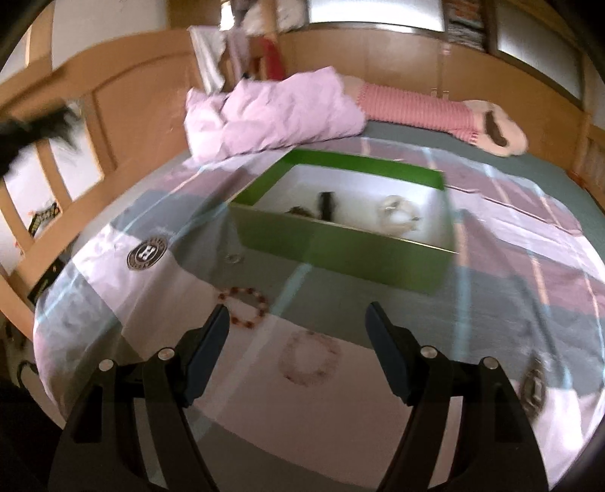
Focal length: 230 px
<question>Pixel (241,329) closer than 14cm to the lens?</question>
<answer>no</answer>
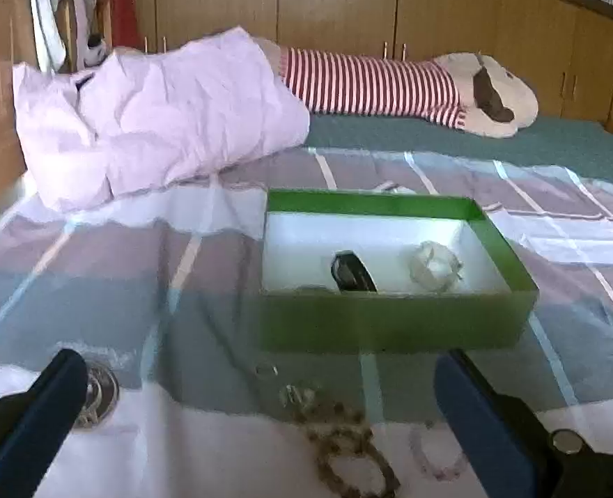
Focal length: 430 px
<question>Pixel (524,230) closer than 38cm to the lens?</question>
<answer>no</answer>
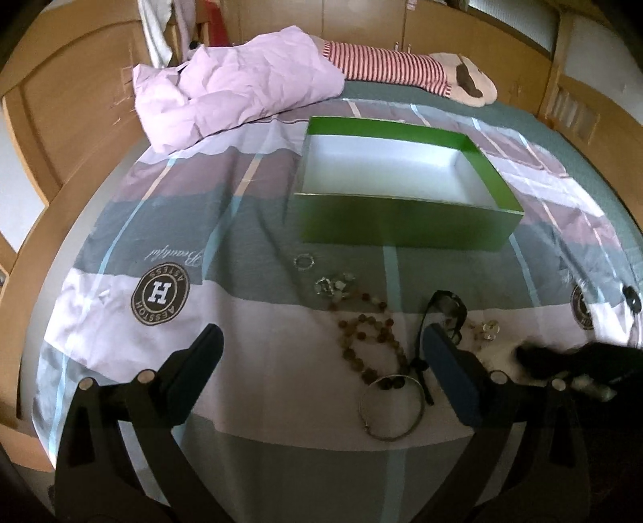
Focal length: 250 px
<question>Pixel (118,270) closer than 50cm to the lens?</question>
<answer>yes</answer>
